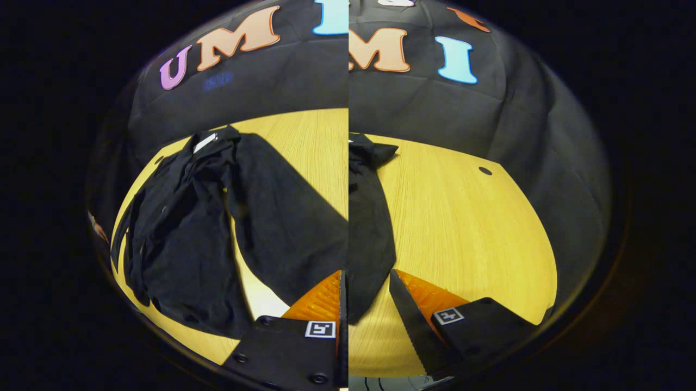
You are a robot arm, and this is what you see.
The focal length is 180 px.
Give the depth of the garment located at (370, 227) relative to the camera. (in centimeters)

29.5 centimeters

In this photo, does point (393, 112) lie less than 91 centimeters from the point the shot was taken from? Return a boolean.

true

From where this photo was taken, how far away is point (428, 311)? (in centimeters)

6.9 centimeters

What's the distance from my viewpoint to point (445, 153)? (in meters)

0.548 meters

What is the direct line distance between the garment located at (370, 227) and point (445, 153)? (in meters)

0.495 meters

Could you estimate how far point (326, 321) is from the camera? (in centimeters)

6.3 centimeters

